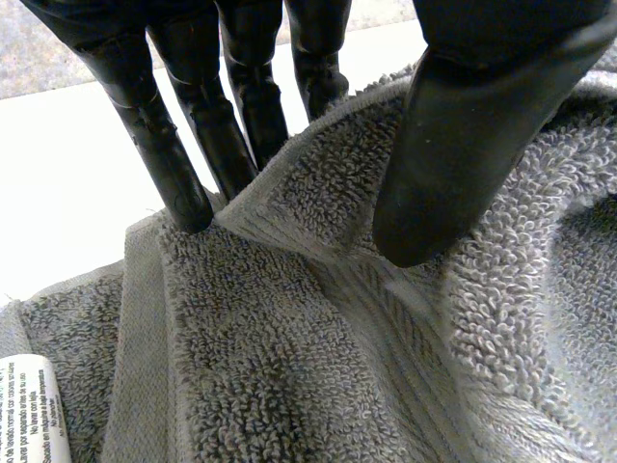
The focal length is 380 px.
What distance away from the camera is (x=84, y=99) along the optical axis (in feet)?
1.562

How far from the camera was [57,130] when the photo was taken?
394 millimetres

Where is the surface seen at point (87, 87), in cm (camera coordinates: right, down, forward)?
(-30.8, -20.5, 52.1)

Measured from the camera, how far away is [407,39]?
597 mm

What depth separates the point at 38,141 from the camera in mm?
374

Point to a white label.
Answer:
(27, 410)

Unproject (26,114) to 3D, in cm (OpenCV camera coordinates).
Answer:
(-33.8, -14.4, 44.8)

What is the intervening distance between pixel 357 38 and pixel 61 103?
0.465 metres

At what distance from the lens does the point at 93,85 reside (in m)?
0.526

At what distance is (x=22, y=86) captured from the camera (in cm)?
50.9

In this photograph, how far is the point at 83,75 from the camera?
535mm

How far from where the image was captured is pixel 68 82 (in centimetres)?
53.1
